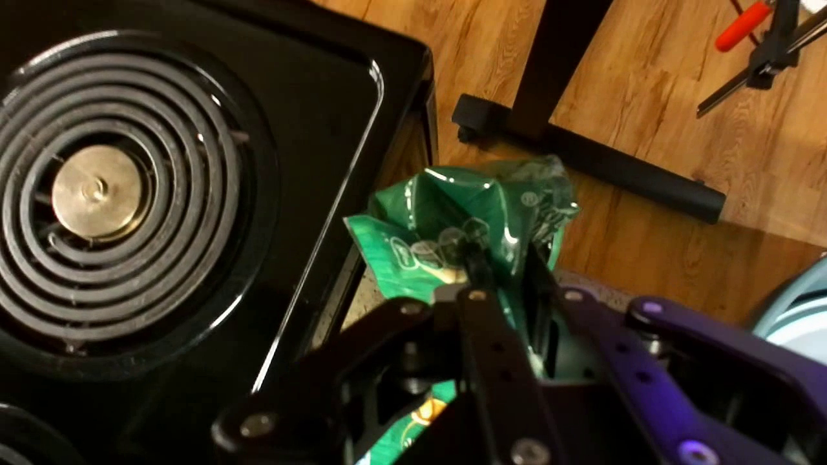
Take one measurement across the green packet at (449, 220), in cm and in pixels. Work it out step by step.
Actual size ≈ 7.2 cm
Opposite edges: (371, 199), (558, 251)
Size in the image = √((558 - 371)² + (251 - 199)²) = 194 px
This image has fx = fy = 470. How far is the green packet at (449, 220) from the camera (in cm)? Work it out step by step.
Distance = focal length · actual size / size in the image = 470 · 7.2 / 194 = 17.4 cm
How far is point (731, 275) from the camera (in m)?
1.14
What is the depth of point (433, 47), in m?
1.27
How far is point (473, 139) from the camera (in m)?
1.22
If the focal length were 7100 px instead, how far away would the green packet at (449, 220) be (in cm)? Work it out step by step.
Distance = focal length · actual size / size in the image = 7100 · 7.2 / 194 = 263.5 cm
